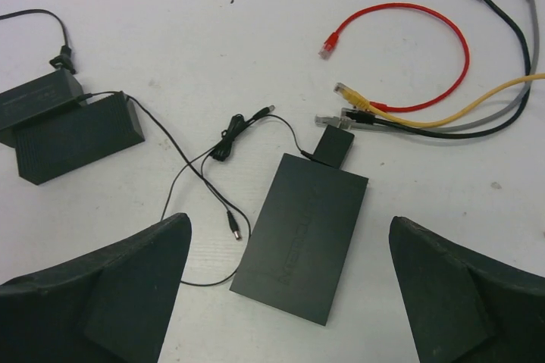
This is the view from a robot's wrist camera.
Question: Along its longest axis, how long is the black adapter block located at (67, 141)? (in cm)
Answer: 14.4 centimeters, roughly.

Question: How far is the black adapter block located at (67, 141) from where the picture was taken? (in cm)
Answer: About 38.9 centimeters from the camera.

